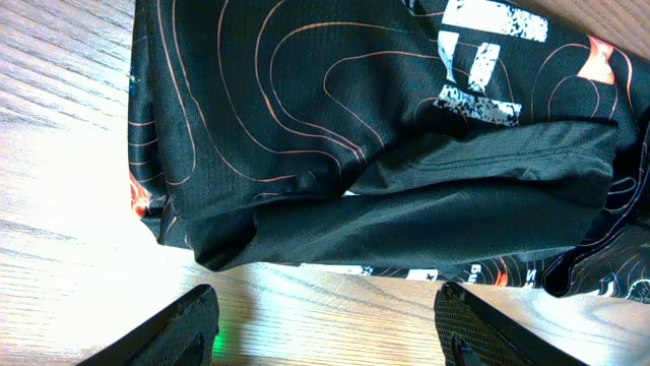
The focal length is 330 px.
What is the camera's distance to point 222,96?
0.135 meters

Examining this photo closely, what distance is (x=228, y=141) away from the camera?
141 millimetres

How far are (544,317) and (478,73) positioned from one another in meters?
0.290

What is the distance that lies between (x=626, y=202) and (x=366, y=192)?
0.199m

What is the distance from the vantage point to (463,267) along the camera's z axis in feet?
0.818

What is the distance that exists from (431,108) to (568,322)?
1.075 ft

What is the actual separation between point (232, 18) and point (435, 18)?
0.293 feet

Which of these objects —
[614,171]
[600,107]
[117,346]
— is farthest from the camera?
[614,171]

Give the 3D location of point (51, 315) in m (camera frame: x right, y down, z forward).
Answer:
(-0.177, 0.085, 0.209)

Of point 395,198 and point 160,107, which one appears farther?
point 395,198

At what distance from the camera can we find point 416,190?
18.0cm

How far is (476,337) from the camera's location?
2.74 inches

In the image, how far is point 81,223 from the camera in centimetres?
17.7

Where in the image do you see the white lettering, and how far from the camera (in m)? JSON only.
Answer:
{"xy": [477, 61], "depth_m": 0.162}

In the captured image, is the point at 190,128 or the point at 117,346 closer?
the point at 117,346

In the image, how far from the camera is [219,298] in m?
0.228

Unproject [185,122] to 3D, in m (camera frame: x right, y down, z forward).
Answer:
(-0.057, -0.025, 0.132)

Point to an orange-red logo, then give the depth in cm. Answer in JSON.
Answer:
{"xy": [594, 59], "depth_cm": 17.3}

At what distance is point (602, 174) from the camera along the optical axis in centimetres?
20.7
